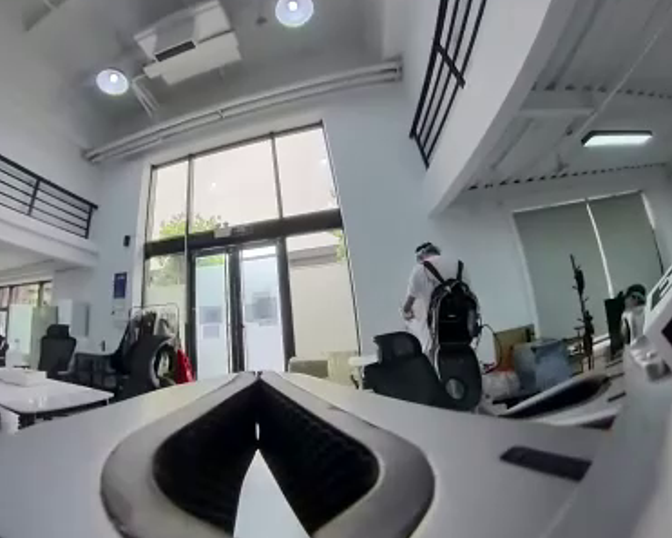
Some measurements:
Point [312, 67] lies at roughly 4.39 meters from the camera.
Of point [453, 133] and point [105, 341], the one in front from the camera's view is point [453, 133].
The estimated depth of point [49, 122] from the camera is 2.89 meters.
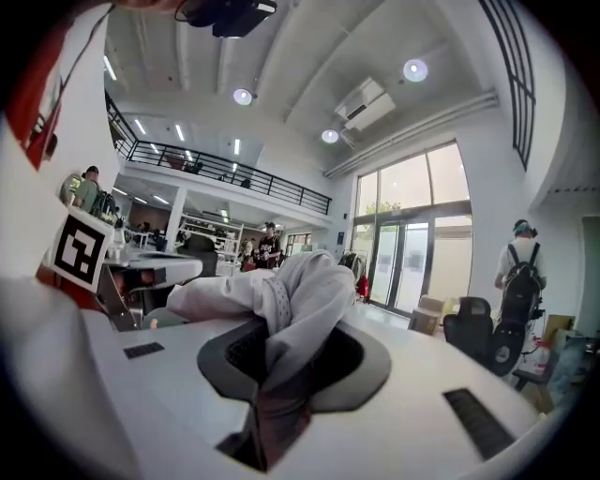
Point [391, 249] lies at roughly 3.76 meters from the camera.
Of point [287, 202] and point [403, 288], the one in front from the camera's view is point [403, 288].
The estimated depth of point [202, 248] from the camera is 1.59 meters.
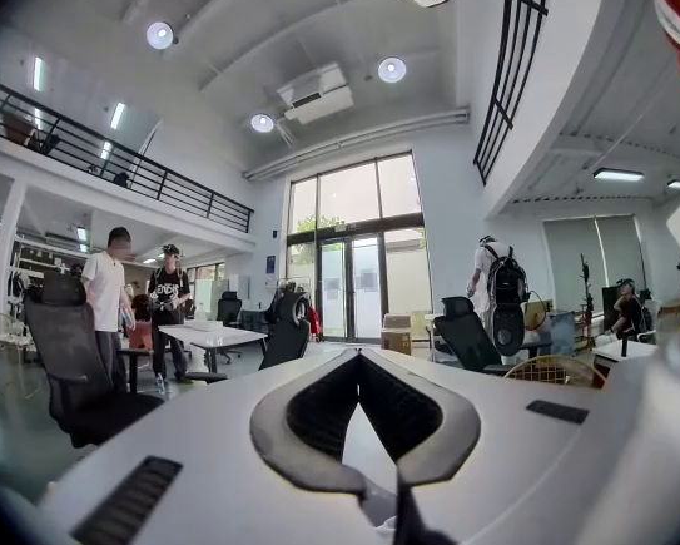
Point [246, 177] lies at roughly 5.37 meters from the camera.
Of point [283, 211] and point [405, 262], the one in front from the camera's view is point [405, 262].
The estimated depth of point [355, 184] from the camera is 4.71 meters.
